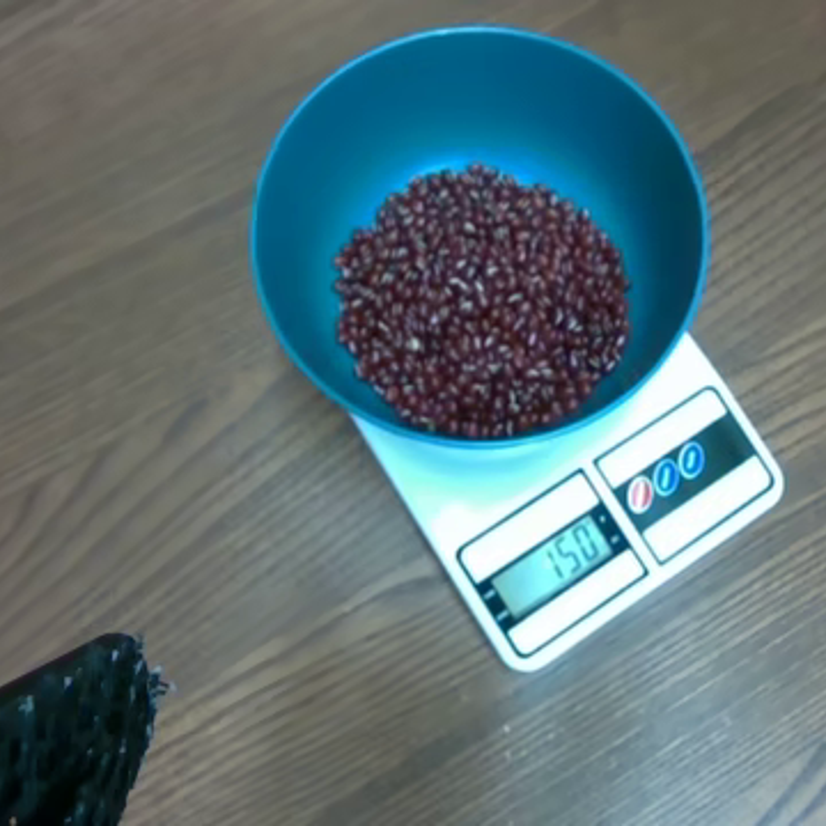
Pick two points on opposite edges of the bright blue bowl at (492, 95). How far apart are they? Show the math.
Real size: about 16.7 cm
Edges: (251, 237), (707, 237)
Apparent size = 707 - 251 = 456 px
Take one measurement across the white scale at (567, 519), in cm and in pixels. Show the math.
Real size: about 15.1 cm
Edges: (436, 552), (716, 377)
Apparent size = sqrt((716 - 436)^2 + (552 - 377)^2) = 330 px
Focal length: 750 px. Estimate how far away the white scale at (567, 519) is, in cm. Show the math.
Distance from the camera = focal length * real size / apparent size = 750 * 15.1 / 330 = 34.3 cm
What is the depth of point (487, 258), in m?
0.32
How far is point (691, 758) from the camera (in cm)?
32.6
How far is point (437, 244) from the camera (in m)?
0.33
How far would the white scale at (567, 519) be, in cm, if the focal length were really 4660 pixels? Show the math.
Distance from the camera = focal length * real size / apparent size = 4660 * 15.1 / 330 = 213.2 cm
